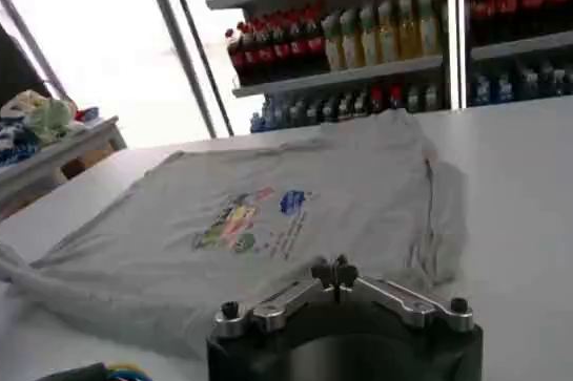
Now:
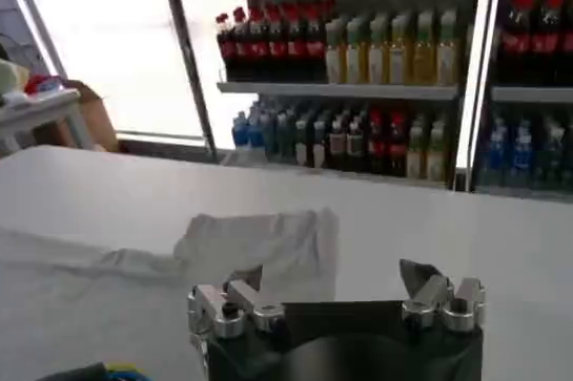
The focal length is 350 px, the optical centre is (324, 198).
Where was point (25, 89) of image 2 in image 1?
[77, 120]
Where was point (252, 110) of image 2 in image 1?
[264, 110]
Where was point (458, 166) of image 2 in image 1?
hidden
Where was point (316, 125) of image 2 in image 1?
[325, 110]
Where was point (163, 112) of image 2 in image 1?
[174, 133]
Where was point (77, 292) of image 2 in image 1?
[225, 204]
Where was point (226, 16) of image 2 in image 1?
[232, 31]
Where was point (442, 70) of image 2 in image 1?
[426, 44]
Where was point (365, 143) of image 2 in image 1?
hidden
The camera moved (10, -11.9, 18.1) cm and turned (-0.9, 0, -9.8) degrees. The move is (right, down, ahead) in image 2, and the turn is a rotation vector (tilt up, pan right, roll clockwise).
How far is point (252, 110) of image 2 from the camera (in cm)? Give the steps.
Same point in image 1: (264, 110)
Lens distortion: small
Corrected for the turn = (264, 110) rotated by (0.9, 0, 9.8) degrees = (280, 95)
Parallax in x = 280 - 252 = 28 px
Pixels from centre = 280 - 324 = -44 px
Depth = (focal length * move right - pixels from centre * move ahead) / parallax = (350 * 10 - (-44) * 18.1) / 28 = (3500 - (-796.4)) / 28 = 4296.4 / 28 = 153.4 cm
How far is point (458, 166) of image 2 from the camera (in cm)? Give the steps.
Same point in image 1: hidden, so can't triangulate
Estimated depth ~ 113.9 cm
